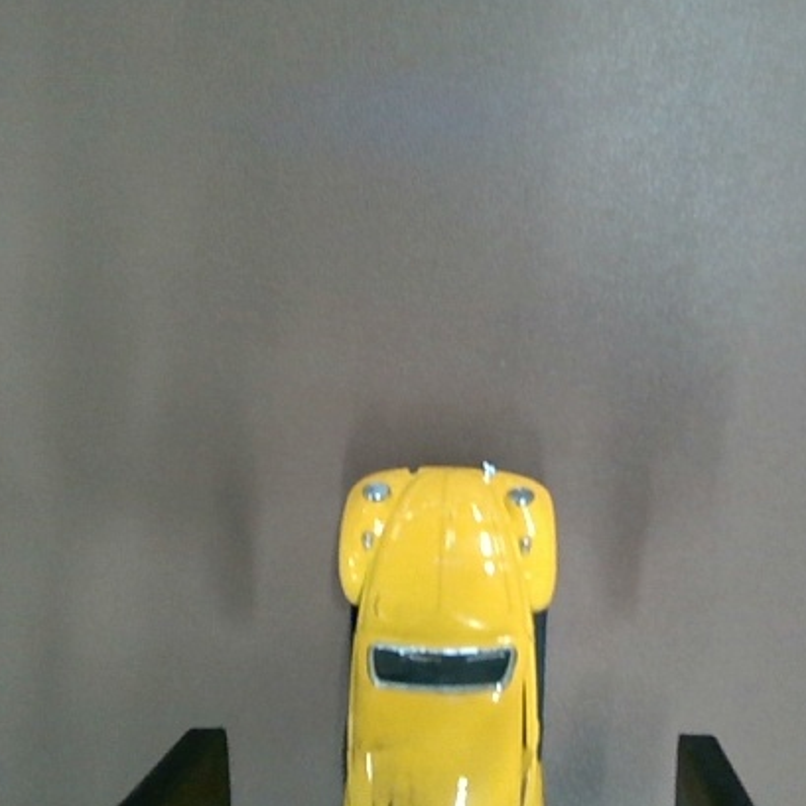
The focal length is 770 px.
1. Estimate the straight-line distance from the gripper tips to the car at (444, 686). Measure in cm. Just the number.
2.5
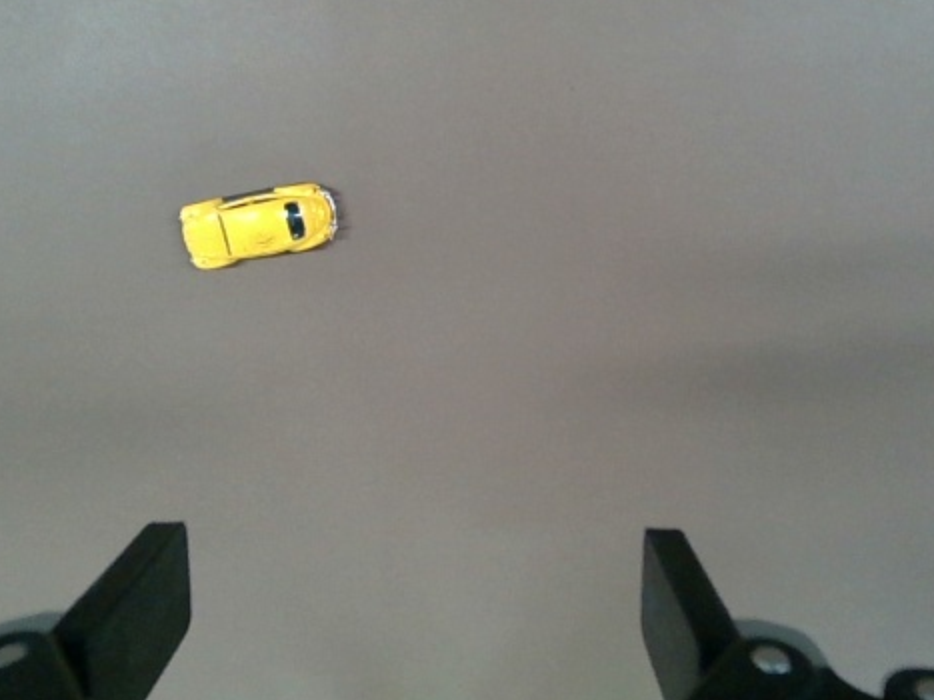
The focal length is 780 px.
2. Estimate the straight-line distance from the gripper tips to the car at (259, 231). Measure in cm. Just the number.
38.5
